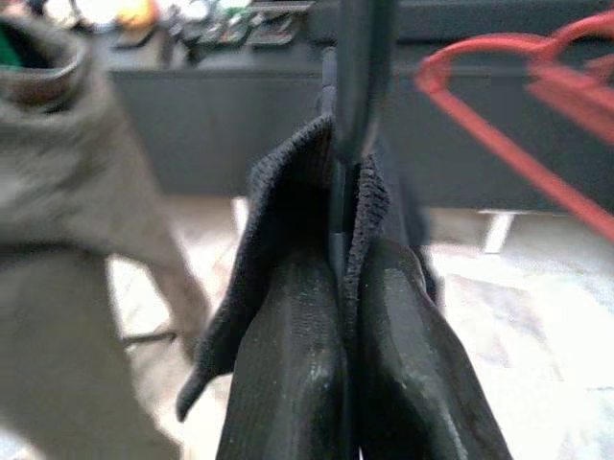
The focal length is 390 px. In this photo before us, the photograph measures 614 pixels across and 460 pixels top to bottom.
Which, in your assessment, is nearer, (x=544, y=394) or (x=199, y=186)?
(x=544, y=394)

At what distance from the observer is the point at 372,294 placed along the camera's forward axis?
0.066 meters

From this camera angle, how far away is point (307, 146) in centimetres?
7.3

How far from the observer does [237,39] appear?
0.834 metres

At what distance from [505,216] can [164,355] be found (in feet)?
2.874

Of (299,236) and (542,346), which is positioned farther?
(542,346)

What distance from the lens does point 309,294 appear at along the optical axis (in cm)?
6.4

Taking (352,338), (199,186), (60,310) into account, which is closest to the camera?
(352,338)

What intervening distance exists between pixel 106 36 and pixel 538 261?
47.99 inches

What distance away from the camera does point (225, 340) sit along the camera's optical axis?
8.9 cm

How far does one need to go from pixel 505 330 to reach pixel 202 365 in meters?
0.924

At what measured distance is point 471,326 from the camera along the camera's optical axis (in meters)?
0.880

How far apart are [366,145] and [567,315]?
3.358 feet

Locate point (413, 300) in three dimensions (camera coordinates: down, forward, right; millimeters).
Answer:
(12, 63, 17)

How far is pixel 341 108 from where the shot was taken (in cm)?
6.2

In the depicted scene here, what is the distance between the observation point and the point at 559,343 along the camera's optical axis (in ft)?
2.737

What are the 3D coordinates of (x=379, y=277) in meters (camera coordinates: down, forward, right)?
(0.009, 0.068, 0.012)

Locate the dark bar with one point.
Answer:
(357, 76)
